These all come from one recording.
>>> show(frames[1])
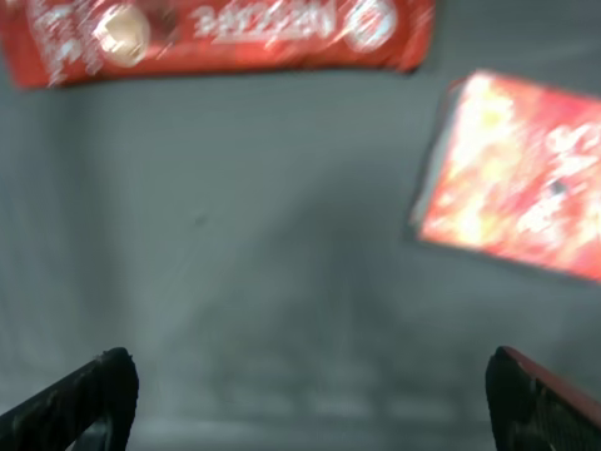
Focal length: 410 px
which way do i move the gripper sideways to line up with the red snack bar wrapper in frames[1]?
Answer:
left
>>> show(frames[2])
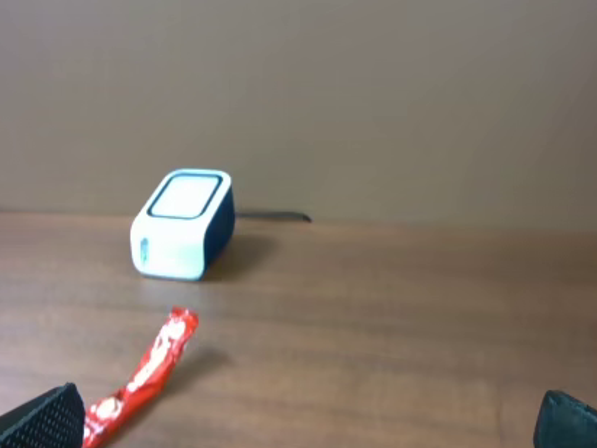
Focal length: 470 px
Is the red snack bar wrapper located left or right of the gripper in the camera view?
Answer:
left
